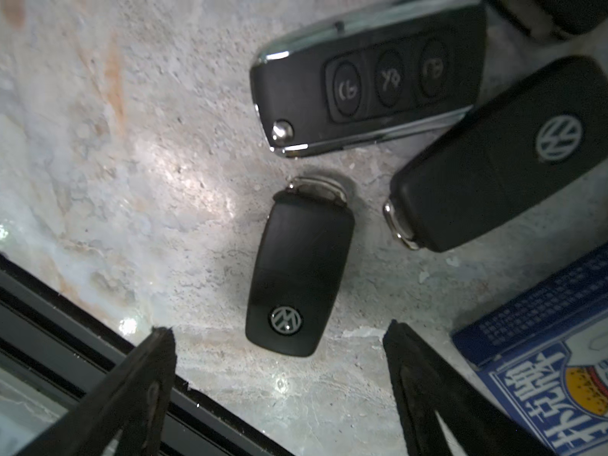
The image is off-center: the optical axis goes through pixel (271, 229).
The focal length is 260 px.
(1) What translation, in cm, carries the fingertip point onto the black car key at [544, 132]? Express it along the camera axes: x right, y up, z backward.
Solution: (8.8, 8.0, 1.0)
